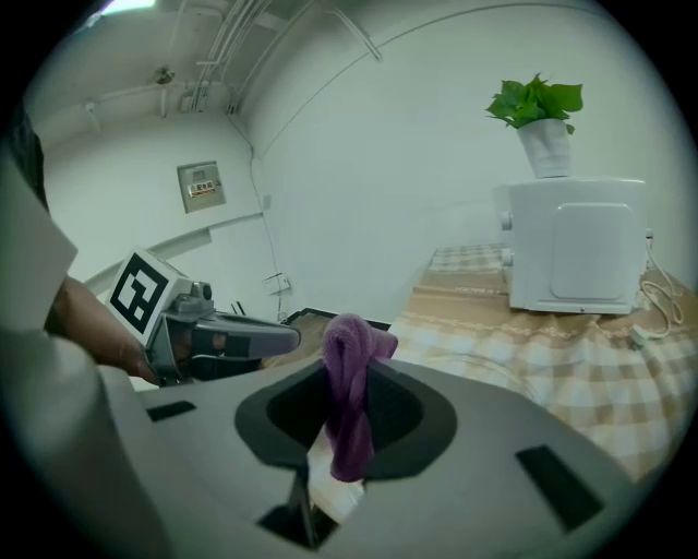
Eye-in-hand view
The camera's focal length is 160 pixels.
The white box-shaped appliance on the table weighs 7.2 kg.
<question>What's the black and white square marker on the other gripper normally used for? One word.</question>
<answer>Tracking</answer>
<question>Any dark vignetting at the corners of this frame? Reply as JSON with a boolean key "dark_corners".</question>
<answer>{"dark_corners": true}</answer>
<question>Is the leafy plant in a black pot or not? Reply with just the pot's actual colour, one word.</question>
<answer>White</answer>
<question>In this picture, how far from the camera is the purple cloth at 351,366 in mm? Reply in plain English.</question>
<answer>Around 85 millimeters.</answer>
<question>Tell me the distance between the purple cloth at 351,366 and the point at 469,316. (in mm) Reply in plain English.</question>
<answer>Approximately 347 millimeters.</answer>
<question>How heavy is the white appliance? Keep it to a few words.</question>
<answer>7.2 kg</answer>
